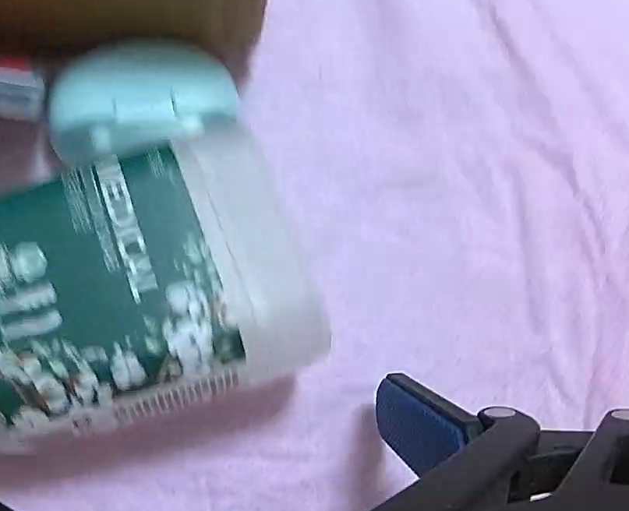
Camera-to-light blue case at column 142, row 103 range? 157 millimetres
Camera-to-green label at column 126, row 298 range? 116 millimetres
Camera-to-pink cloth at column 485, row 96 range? 216 millimetres
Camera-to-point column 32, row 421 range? 107 millimetres
